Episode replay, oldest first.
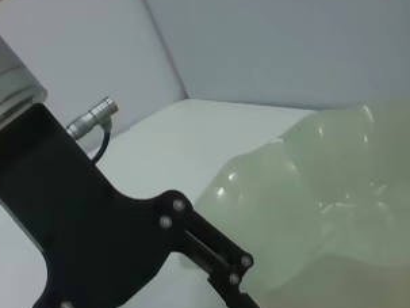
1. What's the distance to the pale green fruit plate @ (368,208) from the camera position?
around 557 mm
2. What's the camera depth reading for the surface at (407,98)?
around 566 mm
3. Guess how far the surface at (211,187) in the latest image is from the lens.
around 555 mm
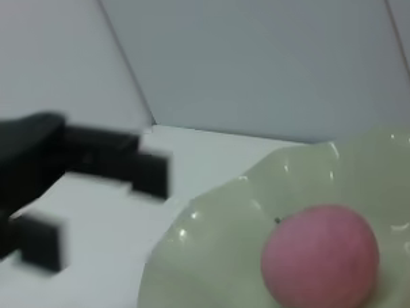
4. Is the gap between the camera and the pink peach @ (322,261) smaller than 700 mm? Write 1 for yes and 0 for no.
1
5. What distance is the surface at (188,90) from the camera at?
around 855 mm
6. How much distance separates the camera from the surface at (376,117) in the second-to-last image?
around 571 mm
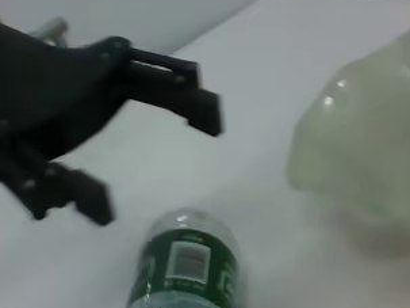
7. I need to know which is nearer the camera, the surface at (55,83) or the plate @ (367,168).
the surface at (55,83)
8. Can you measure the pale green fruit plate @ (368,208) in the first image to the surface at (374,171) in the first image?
around 27 mm
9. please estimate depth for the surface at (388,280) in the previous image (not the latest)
around 482 mm
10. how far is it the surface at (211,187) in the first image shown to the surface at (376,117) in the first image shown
around 124 mm
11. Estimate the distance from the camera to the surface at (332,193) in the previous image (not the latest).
around 550 mm
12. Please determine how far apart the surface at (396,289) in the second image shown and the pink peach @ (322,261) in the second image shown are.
around 55 mm
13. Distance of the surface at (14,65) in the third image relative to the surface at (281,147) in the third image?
around 299 mm
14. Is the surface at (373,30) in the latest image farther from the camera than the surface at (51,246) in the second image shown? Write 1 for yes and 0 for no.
1
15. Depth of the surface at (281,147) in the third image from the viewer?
around 616 mm
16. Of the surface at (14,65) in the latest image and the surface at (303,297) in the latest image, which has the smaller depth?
the surface at (14,65) in the latest image
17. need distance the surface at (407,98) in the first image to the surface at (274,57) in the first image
around 245 mm
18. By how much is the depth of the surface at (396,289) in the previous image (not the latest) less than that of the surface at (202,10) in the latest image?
450 mm
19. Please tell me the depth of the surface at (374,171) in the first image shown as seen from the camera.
around 566 mm
